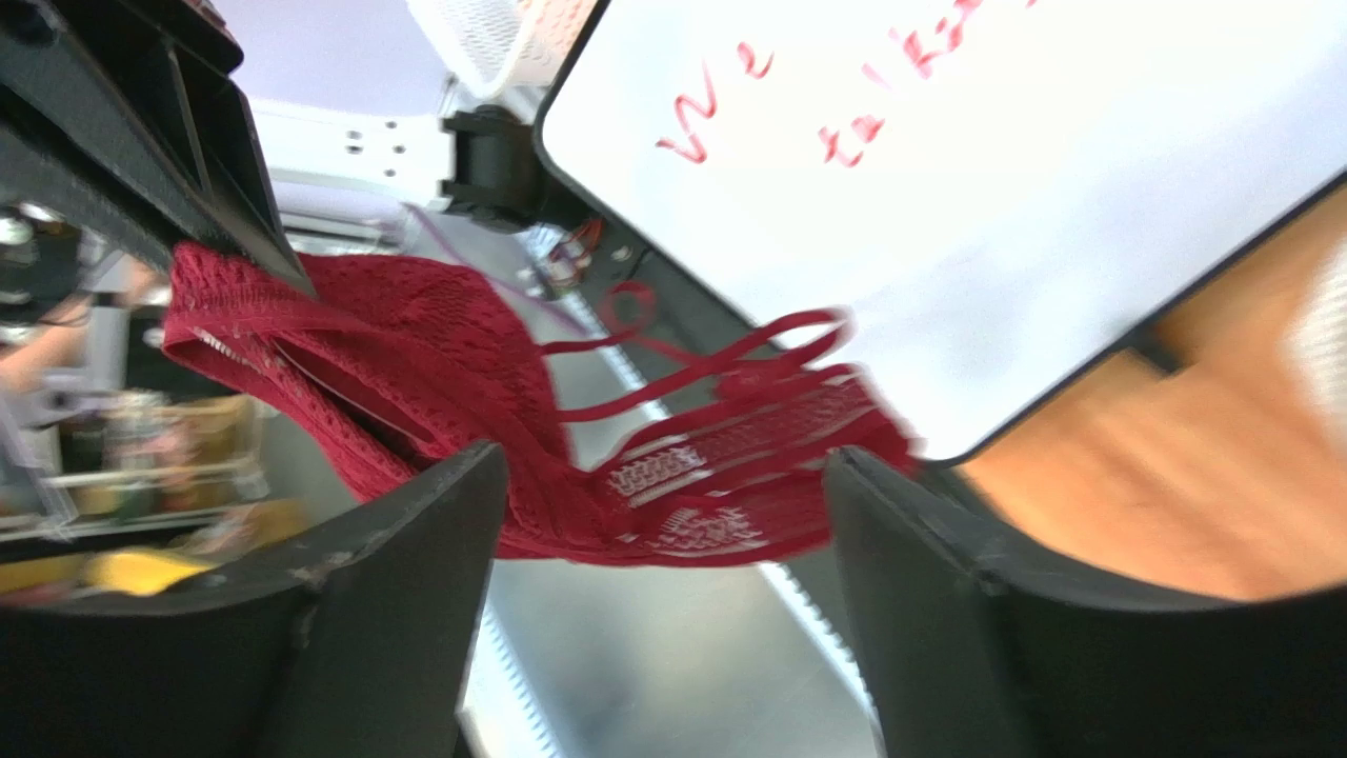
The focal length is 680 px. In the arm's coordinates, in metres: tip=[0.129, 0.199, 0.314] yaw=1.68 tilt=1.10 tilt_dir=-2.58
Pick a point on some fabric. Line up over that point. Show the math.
Fabric: pixel (400, 364)
Spot straight below the gripper: (1012, 427)
Offset right in the picture ≈ -0.066 m
Offset up in the picture ≈ 0.021 m
Picture right, in the arm's axes = (cos(yaw), sin(yaw)) = (cos(1.68), sin(1.68)) = (-0.109, 0.994)
Picture up, in the arm's axes = (-sin(yaw), cos(yaw)) = (-0.994, -0.109)
Move = offset right · picture right + offset up · picture up = -0.066 · (-0.109, 0.994) + 0.021 · (-0.994, -0.109) = (-0.014, -0.068) m
New position = tip + move = (0.129, 0.199) + (-0.014, -0.068) = (0.115, 0.131) m
Distance to move = √((-0.014)² + (-0.068)²) = 0.069 m
Lined up already (within 0.02 m)? 0.069 ≥ 0.02, so no
